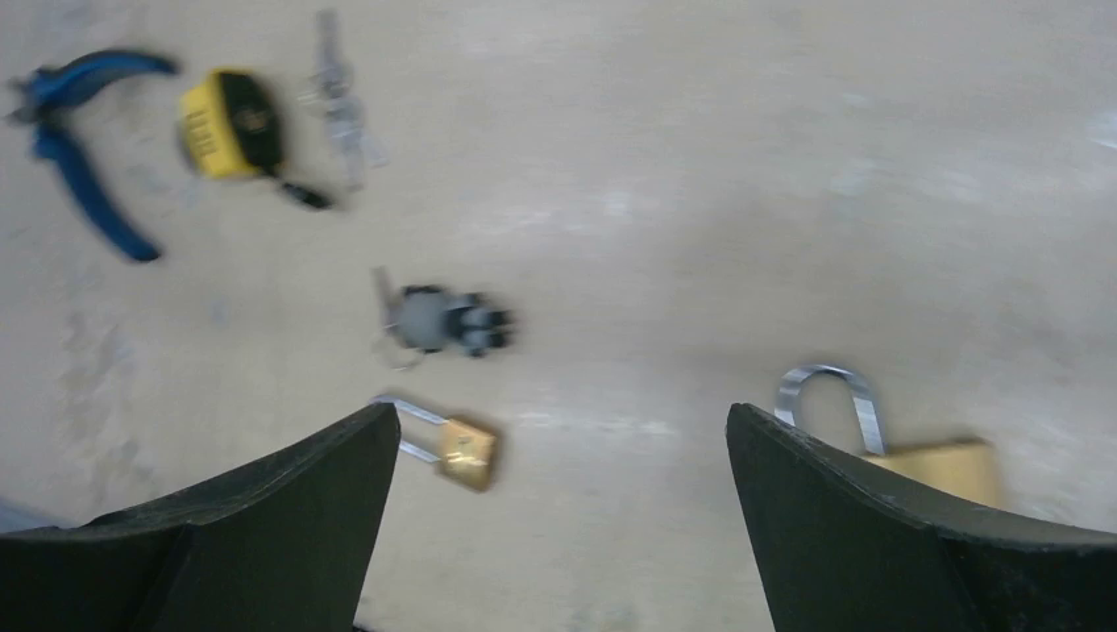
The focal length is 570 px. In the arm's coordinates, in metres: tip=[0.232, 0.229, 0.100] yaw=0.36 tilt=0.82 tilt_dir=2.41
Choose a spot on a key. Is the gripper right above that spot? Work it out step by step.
Key: at (343, 116)
Going straight down, the gripper lands at: (662, 368)
Gap right in the image ≈ -0.154 m
Gap up in the image ≈ 0.111 m
Image right, in the arm's axes = (cos(yaw), sin(yaw)) = (cos(0.36), sin(0.36)) = (0.936, 0.352)
Image up, in the arm's axes = (-sin(yaw), cos(yaw)) = (-0.352, 0.936)
Move = gap right × image right + gap up × image up = -0.154 × (0.936, 0.352) + 0.111 × (-0.352, 0.936) = (-0.183, 0.050) m
New position = tip + move = (0.232, 0.229) + (-0.183, 0.050) = (0.049, 0.279) m
Length of the move = √((-0.183)² + 0.050²) = 0.190 m
Lined up (within 0.02 m)? 0.190 ≥ 0.02, so no
